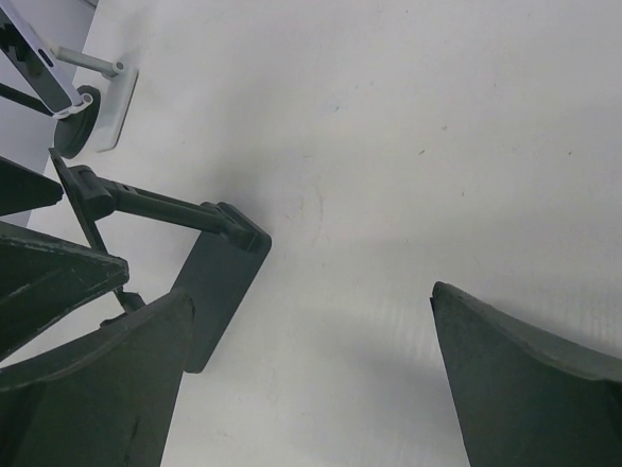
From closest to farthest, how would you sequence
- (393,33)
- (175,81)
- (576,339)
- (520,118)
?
(576,339) < (520,118) < (393,33) < (175,81)

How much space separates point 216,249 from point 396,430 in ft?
0.589

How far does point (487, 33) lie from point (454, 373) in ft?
0.606

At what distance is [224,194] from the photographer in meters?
0.334

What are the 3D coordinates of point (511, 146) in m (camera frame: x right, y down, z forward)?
(0.095, -0.041, 0.195)

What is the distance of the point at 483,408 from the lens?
0.105 metres

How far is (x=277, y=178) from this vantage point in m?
0.298

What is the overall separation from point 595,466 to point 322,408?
0.556 ft

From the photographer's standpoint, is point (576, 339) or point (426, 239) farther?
point (426, 239)

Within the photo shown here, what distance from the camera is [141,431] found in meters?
0.104

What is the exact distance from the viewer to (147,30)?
0.561m

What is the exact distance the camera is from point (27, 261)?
16.5 cm

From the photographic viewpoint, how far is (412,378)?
0.630 ft

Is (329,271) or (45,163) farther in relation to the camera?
(45,163)

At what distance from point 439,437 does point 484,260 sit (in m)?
0.081

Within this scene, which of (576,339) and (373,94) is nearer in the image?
(576,339)

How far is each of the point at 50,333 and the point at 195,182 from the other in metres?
0.290

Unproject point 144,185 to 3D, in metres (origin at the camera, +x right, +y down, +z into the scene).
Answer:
(-0.172, -0.050, 0.432)

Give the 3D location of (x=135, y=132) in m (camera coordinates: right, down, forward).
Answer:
(-0.205, -0.118, 0.487)

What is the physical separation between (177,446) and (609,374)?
0.945 feet

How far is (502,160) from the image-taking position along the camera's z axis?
7.69 inches

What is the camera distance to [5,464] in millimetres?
61

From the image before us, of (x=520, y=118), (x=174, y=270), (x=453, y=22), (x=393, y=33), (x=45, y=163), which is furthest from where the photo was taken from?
(x=45, y=163)
